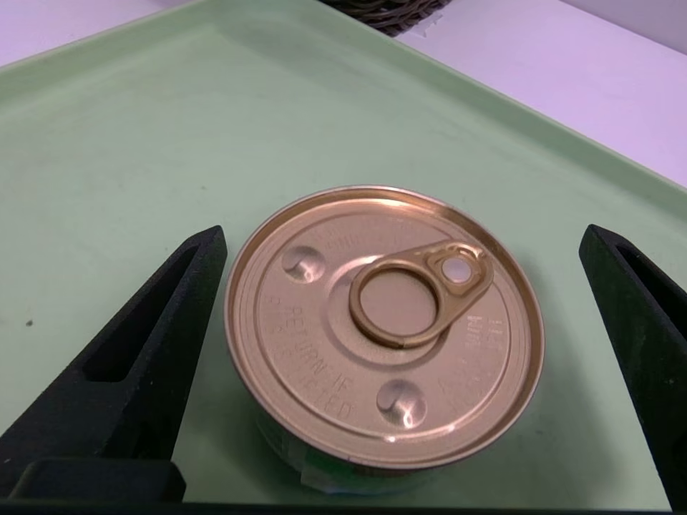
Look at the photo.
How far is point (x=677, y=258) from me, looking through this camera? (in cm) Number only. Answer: 16.3
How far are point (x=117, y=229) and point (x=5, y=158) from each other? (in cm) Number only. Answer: 5.1
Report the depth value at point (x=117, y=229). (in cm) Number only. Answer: 14.5
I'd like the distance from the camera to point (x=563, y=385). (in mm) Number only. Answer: 127
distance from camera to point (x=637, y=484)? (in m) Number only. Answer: 0.112
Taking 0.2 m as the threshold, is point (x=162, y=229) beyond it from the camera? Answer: no
